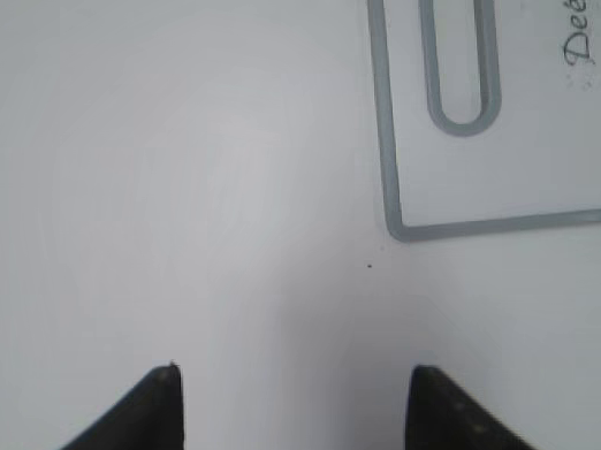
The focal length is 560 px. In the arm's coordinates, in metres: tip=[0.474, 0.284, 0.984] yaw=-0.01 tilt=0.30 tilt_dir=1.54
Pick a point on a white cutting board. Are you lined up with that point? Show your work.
White cutting board: at (565, 146)
Where the gripper would land: (287, 293)
Offset right in the picture: about 0.154 m
Offset up in the picture: about 0.085 m
Picture right, in the arm's axes = (cos(yaw), sin(yaw)) = (cos(-0.01), sin(-0.01)) = (1.000, -0.010)
Picture up, in the arm's axes = (-sin(yaw), cos(yaw)) = (0.010, 1.000)
Move = offset right * picture right + offset up * picture up = 0.154 * (1.000, -0.010) + 0.085 * (0.010, 1.000) = (0.155, 0.083) m
New position = tip + move = (0.474, 0.284) + (0.155, 0.083) = (0.629, 0.367) m
Distance to move = sqrt(0.155^2 + 0.083^2) = 0.176 m
Lined up (within 0.02 m)? 0.176 >= 0.02, so no
